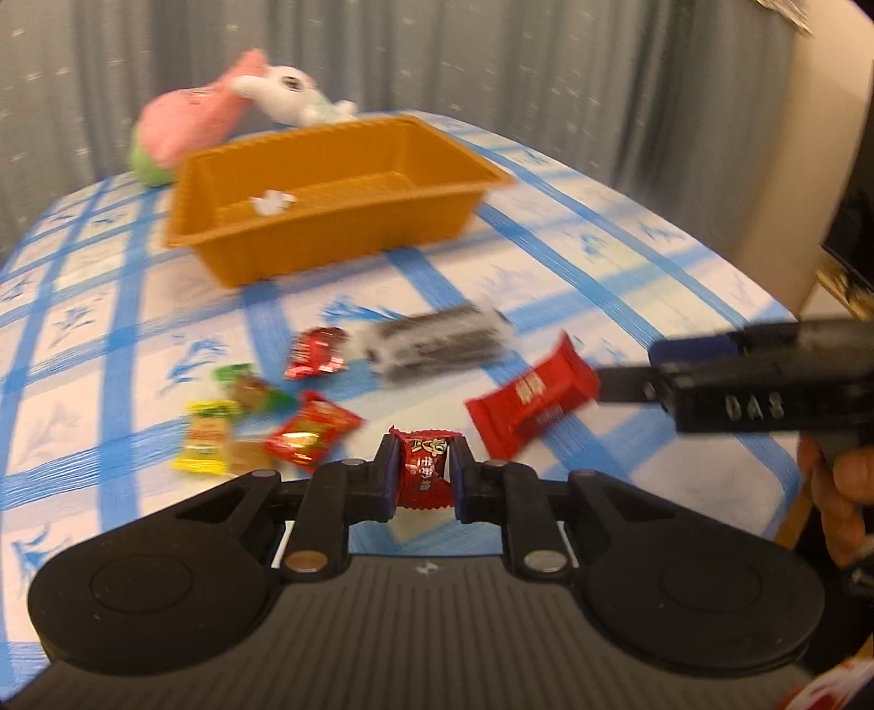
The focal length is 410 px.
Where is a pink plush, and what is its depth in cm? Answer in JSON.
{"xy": [183, 122], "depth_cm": 40.5}
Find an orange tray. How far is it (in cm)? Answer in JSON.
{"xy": [405, 198], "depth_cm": 27.7}
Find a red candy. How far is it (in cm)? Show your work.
Position in the image: (508, 418)
Edges: (480, 435), (585, 363)
Size in the image = sqrt((585 - 480)^2 + (435 - 363)^2) = 127 px
True size: about 6.3 cm
Distance from the camera = focal length * true size / size in the image = 410 * 6.3 / 127 = 20.3 cm
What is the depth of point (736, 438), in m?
0.20
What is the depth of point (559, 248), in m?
0.35
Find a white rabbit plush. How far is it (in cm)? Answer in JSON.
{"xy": [287, 94], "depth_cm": 44.6}
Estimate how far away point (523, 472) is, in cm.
9.7
